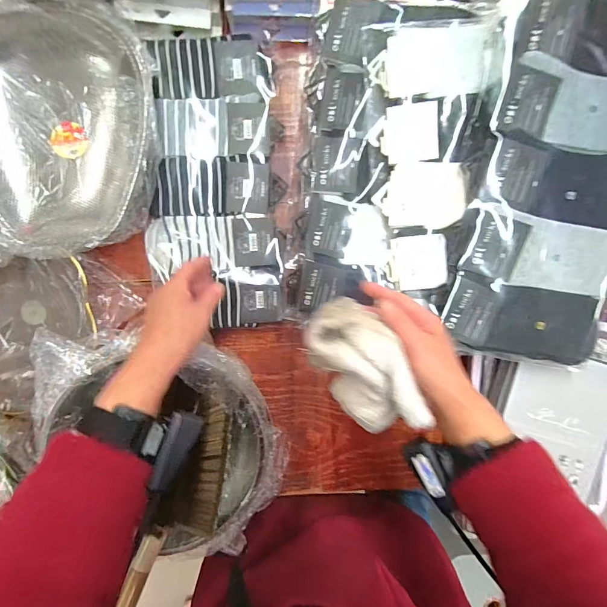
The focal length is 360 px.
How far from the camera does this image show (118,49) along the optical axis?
0.458 meters

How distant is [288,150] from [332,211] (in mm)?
132

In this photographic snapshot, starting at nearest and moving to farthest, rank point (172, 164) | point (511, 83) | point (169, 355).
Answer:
point (169, 355) → point (511, 83) → point (172, 164)

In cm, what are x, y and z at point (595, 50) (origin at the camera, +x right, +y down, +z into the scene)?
(32.6, -28.2, 40.6)

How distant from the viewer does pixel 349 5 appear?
46.6 cm

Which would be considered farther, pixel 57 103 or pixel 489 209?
pixel 57 103

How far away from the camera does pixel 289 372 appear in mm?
590

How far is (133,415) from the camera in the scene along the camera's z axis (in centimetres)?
31.2

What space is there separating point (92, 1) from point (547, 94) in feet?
1.826

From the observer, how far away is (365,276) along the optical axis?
19.13 inches

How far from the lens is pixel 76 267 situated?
19.12 inches

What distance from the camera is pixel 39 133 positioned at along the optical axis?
19.54 inches

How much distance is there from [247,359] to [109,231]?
0.268 m

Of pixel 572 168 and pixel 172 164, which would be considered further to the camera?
pixel 172 164

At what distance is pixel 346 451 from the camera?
23.74 inches

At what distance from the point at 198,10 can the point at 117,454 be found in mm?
562

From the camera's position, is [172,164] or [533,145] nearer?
[533,145]

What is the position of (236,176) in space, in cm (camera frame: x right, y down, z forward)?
(-9.7, -18.4, 52.7)

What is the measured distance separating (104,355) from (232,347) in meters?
0.181

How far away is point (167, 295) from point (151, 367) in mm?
71

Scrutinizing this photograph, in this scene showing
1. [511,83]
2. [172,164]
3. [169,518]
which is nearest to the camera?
[511,83]

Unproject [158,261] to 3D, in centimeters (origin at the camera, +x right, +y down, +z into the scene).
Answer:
(-21.2, -6.1, 53.1)

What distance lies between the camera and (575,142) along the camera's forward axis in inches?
16.29
